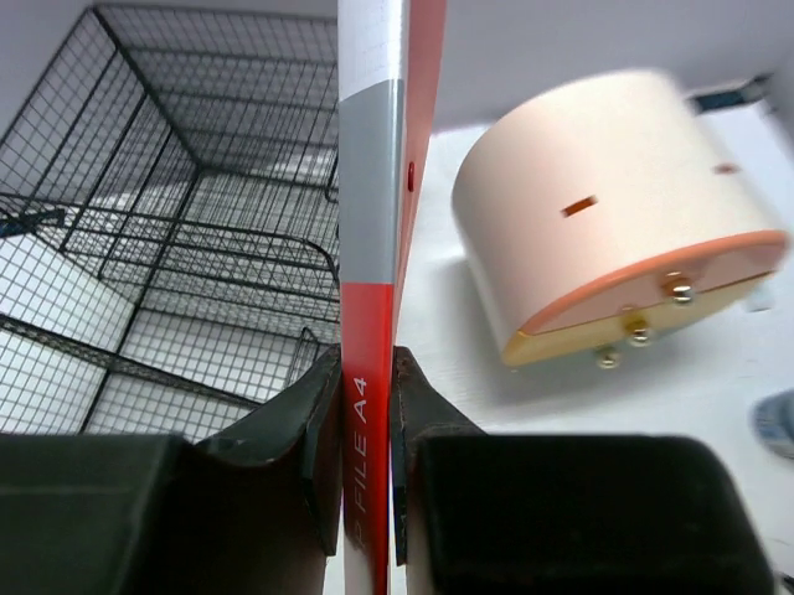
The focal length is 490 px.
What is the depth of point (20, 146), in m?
0.455
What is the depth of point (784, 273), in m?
0.571
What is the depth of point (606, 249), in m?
0.330
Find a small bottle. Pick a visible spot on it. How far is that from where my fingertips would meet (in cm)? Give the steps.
Where the fingertips would meet: at (370, 357), depth ≈ 14.9 cm
Small bottle: at (773, 414), depth ≈ 48.1 cm
Forward = object depth - fingertip depth = 48.1 - 14.9 = 33.2 cm
Right of the fingertips ≈ 39.1 cm
Down from the fingertips ≈ 9.6 cm
Distance = sqrt(forward^2 + right^2 + down^2) = sqrt(33.2^2 + 39.1^2 + 9.6^2) = 52.2 cm
